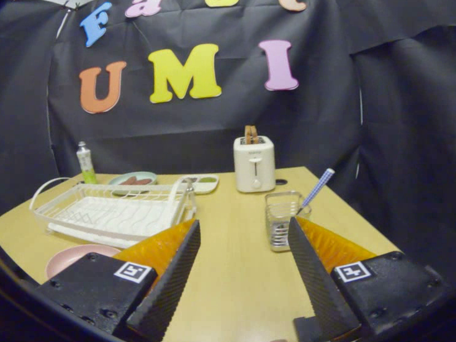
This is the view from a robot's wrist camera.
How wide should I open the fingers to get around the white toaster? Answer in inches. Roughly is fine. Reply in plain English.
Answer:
About 5 inches, judging by the image.
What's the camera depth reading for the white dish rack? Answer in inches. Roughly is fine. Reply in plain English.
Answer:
I'd say 16 inches.
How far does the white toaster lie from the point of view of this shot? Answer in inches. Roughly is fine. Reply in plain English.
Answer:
Roughly 23 inches from the viewpoint.
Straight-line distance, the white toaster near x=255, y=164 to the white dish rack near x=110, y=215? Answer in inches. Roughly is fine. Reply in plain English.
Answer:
That's roughly 18 inches.
